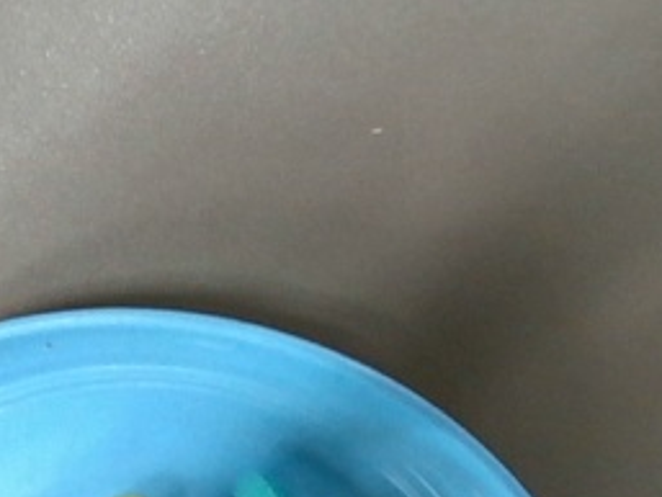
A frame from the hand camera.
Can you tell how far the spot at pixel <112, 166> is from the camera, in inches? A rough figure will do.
8 inches.
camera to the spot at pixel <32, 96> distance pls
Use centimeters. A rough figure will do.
20 centimeters.
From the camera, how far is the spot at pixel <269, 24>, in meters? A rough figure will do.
0.20 meters.
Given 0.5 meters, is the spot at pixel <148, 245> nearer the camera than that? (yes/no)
Yes.
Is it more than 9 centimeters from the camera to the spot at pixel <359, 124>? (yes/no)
Yes.
